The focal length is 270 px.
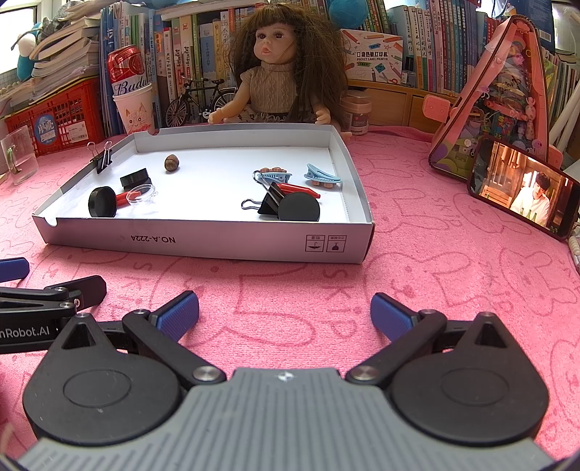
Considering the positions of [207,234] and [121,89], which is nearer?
[207,234]

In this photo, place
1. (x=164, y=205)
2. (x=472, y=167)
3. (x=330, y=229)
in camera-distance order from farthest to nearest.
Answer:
1. (x=472, y=167)
2. (x=164, y=205)
3. (x=330, y=229)

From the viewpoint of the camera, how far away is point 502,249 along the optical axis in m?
0.200

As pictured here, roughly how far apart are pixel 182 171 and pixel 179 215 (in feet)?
0.314

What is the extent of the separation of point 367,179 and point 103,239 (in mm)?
275

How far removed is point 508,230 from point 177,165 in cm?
39.2

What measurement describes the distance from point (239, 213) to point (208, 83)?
0.373m

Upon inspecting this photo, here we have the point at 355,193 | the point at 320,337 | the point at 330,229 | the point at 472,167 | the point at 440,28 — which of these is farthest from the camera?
the point at 440,28

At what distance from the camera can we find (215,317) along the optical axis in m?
0.152

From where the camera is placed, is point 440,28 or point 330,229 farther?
point 440,28

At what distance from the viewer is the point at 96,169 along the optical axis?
0.903 feet

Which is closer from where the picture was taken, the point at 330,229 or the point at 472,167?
the point at 330,229

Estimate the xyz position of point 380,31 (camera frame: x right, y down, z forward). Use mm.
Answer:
(185, -399, 406)

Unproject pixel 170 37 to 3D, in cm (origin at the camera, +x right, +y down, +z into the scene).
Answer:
(-22.8, -37.9, 39.1)

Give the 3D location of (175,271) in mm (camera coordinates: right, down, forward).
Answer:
(-79, 28, 179)

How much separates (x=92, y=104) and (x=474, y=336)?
65.5 cm

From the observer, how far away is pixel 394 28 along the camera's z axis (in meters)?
0.388

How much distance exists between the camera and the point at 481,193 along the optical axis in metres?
0.269

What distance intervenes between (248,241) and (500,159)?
30.7 cm

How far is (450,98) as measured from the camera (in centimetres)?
40.3

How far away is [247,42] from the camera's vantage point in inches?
13.31

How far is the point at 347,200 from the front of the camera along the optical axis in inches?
9.47

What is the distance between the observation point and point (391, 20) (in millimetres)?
387
